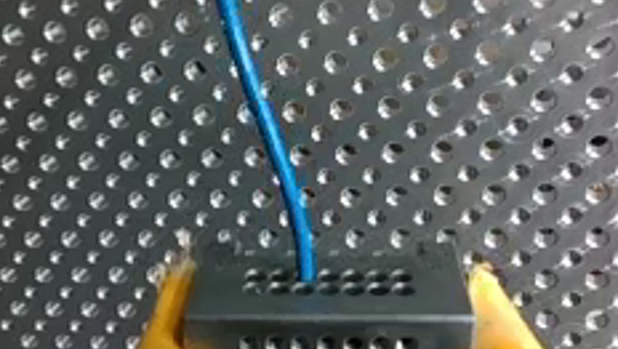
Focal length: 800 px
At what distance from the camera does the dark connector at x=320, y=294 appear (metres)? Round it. 0.11
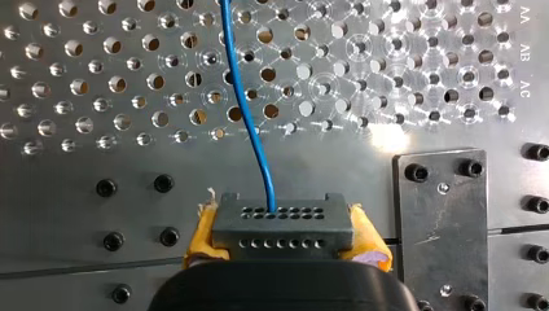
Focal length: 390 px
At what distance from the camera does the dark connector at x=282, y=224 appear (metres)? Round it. 0.11
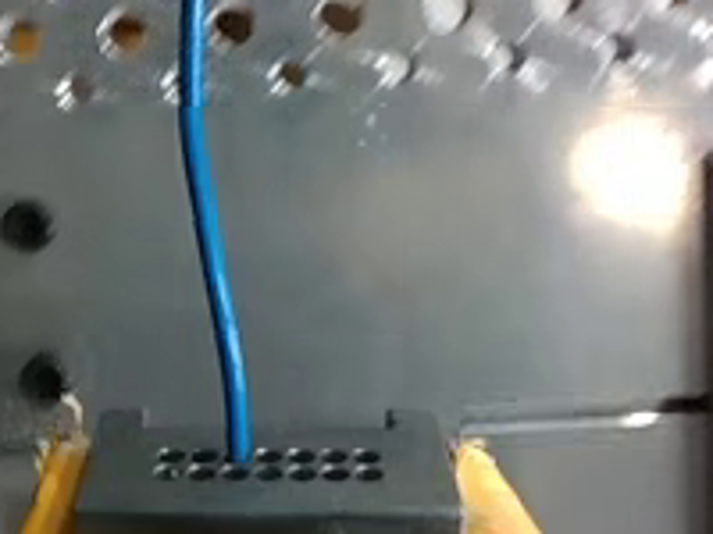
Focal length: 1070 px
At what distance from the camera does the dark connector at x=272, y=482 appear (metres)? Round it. 0.11
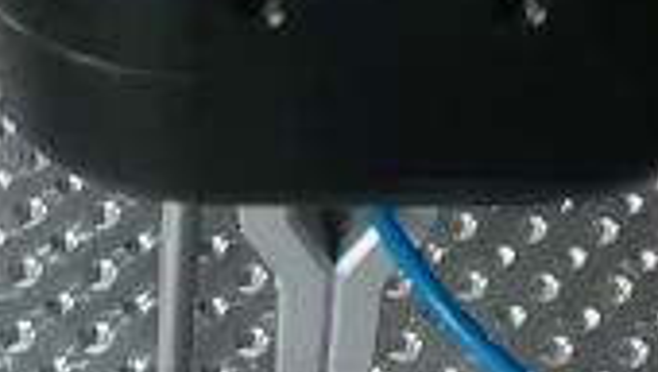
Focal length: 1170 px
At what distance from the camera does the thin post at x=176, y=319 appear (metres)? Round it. 0.25
